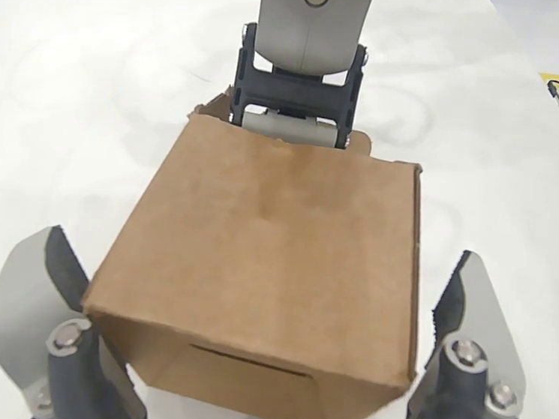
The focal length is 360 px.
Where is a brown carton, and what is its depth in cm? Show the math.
Position in the image: (256, 281)
Opposite edges: (122, 229), (415, 302)
Size in the image = sqrt((415 - 122)**2 + (302 - 229)**2) = 302 px
Actual size ~ 8.2 cm
Distance from the camera = focal length * actual size / size in the image = 360 * 8.2 / 302 = 9.8 cm
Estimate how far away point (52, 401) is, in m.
0.072
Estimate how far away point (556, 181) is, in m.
0.242
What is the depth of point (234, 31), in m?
0.321
